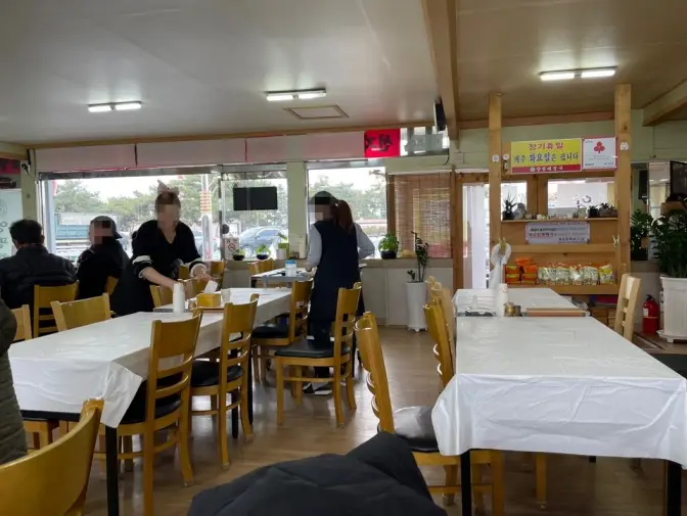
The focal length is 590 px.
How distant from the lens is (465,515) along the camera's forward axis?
2.11 metres

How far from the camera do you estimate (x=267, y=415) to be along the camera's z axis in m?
4.21

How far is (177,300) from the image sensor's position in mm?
3693

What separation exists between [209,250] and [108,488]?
6.86 metres

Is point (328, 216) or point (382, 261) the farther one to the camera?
point (382, 261)

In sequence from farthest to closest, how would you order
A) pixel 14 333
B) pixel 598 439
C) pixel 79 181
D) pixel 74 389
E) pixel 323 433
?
pixel 79 181, pixel 323 433, pixel 74 389, pixel 598 439, pixel 14 333

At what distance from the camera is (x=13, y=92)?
19.5 ft

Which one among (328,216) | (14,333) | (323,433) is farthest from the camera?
(328,216)

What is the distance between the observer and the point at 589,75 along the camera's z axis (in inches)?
219

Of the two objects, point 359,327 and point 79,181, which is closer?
point 359,327

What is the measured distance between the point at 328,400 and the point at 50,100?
448 cm

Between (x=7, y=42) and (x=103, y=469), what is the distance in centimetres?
322

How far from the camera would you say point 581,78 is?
18.8ft

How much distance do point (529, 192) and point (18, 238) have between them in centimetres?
591

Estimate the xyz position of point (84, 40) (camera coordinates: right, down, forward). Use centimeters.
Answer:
(-193, -162, 437)

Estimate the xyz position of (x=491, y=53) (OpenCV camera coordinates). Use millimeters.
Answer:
(1224, -1695, 4875)

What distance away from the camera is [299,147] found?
8391 mm

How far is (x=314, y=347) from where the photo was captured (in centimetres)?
420

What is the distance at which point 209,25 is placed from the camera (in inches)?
161

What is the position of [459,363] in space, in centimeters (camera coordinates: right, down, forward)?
(44, 39, 221)

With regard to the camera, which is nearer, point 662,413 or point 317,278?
point 662,413

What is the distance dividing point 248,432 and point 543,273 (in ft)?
11.1

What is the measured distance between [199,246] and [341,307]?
538 cm
